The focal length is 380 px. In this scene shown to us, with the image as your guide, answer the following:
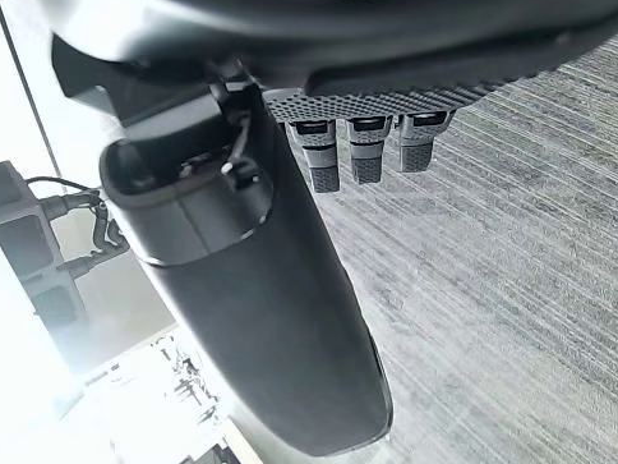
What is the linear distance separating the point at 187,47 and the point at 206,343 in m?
0.047

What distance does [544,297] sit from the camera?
2.047 feet

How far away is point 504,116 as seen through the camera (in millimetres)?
563

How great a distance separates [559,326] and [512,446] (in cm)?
34.1

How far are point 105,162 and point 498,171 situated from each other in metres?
0.636

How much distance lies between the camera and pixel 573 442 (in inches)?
27.29

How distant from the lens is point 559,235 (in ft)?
1.880

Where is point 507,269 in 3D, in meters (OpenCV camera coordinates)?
(0.335, 0.062, 0.651)

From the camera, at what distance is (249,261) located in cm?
6.2

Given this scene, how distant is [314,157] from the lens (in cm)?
16.8

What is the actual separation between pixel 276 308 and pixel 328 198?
2.778 feet

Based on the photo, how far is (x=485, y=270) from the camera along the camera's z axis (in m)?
0.682

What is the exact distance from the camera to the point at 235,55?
55mm

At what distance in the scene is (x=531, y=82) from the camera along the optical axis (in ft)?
1.714

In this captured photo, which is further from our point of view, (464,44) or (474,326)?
(474,326)

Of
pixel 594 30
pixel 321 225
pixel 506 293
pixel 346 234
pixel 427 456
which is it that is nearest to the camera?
pixel 594 30

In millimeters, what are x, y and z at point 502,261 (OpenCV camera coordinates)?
(327, 50, 651)

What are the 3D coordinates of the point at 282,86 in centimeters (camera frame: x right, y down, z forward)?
(-0.4, -2.4, 6.3)

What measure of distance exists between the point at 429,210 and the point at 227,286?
694 mm

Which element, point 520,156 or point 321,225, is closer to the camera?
point 321,225

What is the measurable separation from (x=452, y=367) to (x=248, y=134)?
35.20 inches

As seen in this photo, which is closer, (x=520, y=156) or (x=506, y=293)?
(x=520, y=156)

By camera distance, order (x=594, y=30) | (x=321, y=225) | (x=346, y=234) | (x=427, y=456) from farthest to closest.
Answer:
(x=427, y=456) > (x=346, y=234) > (x=321, y=225) > (x=594, y=30)
